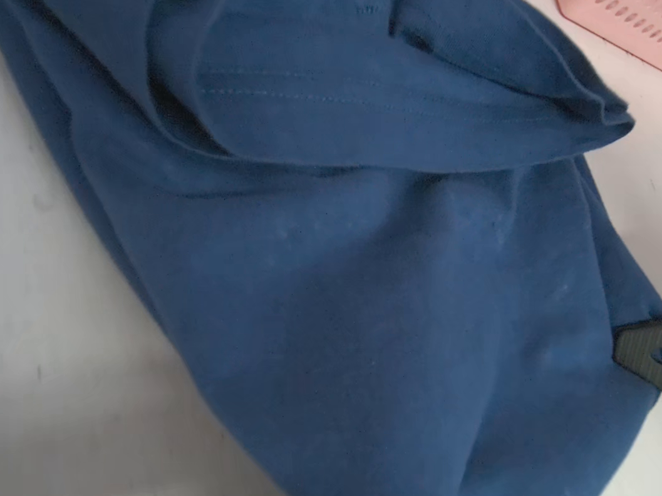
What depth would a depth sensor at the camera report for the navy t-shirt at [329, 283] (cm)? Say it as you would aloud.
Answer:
Eleven centimetres
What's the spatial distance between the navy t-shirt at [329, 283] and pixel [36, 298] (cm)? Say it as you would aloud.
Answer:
Seven centimetres
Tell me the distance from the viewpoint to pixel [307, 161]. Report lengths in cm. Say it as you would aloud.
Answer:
Twelve centimetres
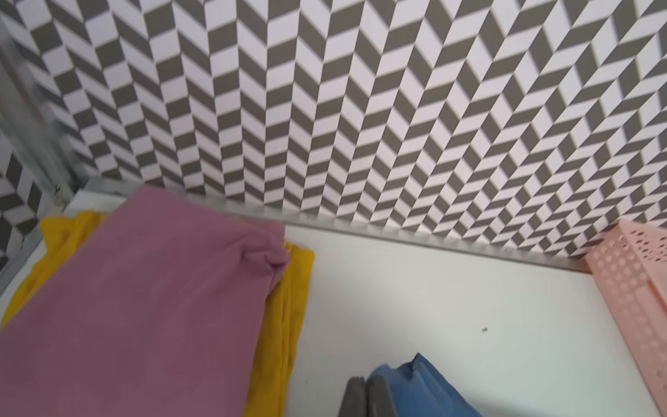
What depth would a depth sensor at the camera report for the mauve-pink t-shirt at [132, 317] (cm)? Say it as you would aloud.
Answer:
Twenty-five centimetres
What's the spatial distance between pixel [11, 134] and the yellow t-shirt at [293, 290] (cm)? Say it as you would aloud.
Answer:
Thirty-two centimetres
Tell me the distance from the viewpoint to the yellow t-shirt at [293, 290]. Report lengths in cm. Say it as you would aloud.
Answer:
Thirty-five centimetres
